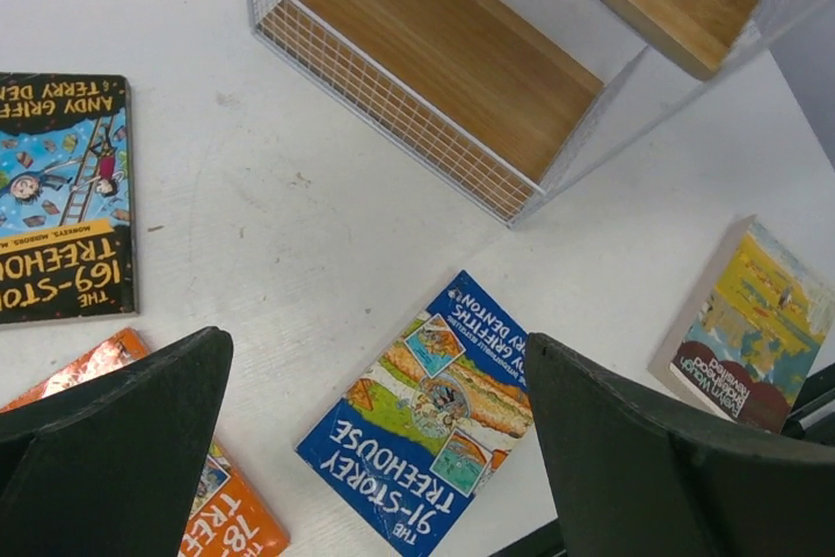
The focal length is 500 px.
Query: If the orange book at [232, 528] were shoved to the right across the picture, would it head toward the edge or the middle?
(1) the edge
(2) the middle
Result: 2
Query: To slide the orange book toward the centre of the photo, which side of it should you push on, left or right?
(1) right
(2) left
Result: 2
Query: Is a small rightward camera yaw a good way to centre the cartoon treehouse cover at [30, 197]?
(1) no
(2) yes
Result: 1
